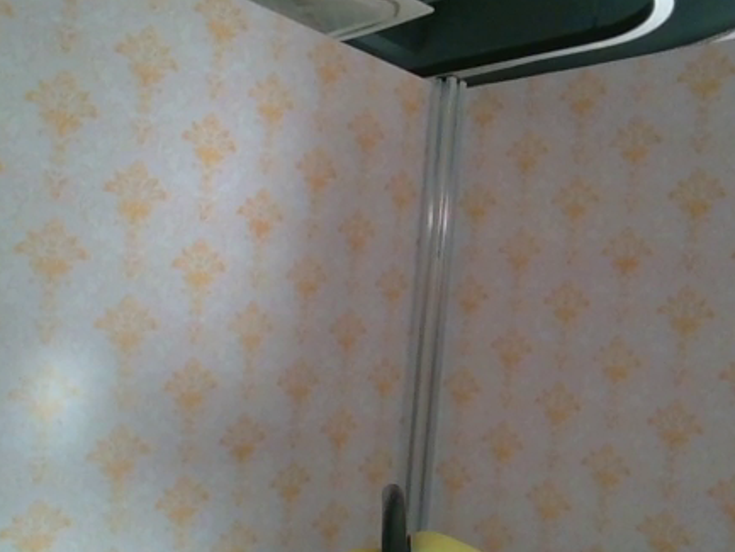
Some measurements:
Q: Taking depth into account, what's the distance between the spot at (x=690, y=253) and the spot at (x=61, y=17)?
A: 63.9 cm.
Q: Given 100 cm, is the spot at (x=644, y=360) nearer the camera than that? Yes or no?
A: Yes.
Q: The spot at (x=683, y=410) from the spot at (x=644, y=360), distance?
A: 6.7 cm.
